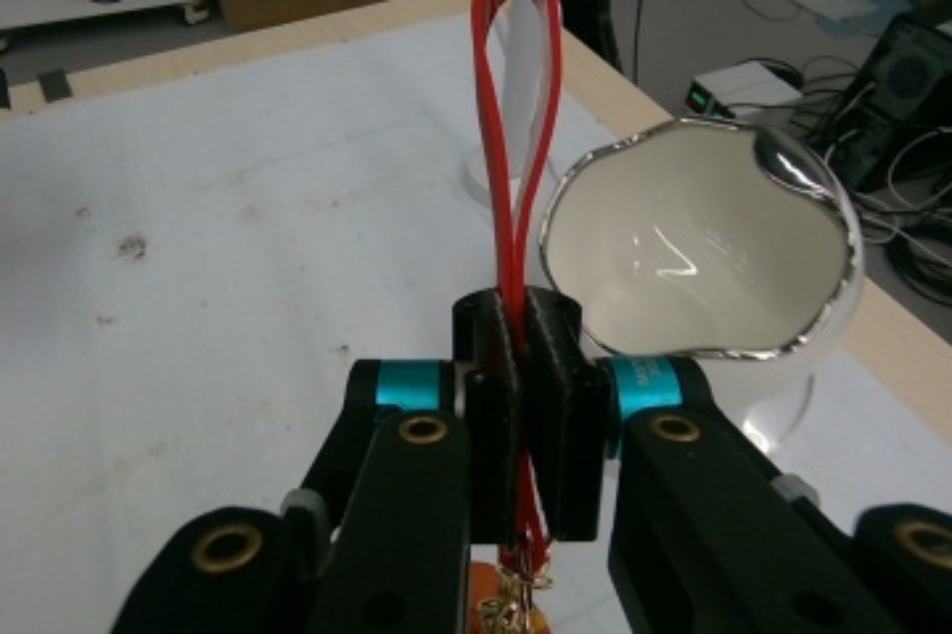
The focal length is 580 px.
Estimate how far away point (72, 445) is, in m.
0.276
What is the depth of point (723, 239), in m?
0.282
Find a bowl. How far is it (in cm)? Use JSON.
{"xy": [686, 265], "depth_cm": 29.9}
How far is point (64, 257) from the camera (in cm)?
34.8
